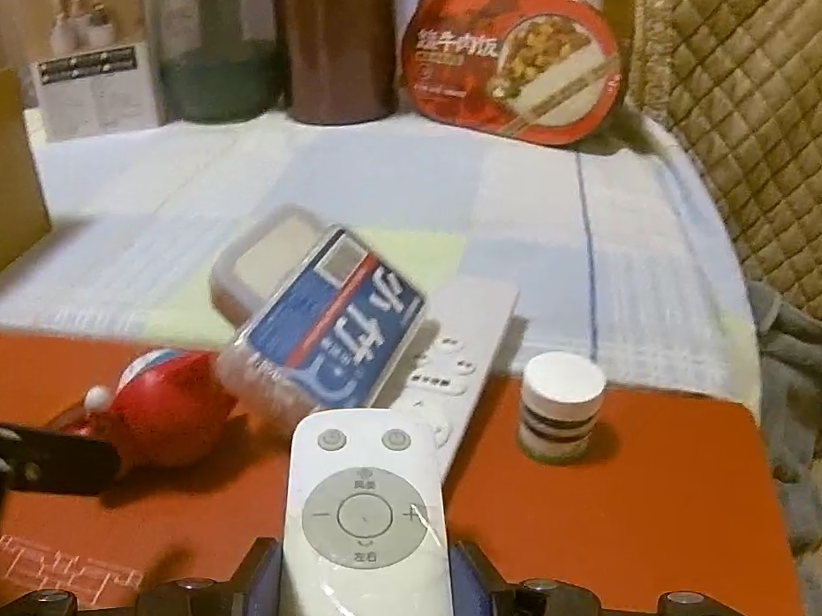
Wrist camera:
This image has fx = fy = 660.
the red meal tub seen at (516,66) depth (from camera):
49.0 cm
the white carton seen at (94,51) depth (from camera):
54.2 cm
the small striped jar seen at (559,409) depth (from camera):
23.4 cm
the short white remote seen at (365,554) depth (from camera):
13.9 cm
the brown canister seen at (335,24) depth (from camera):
51.3 cm
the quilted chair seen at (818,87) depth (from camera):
47.1 cm
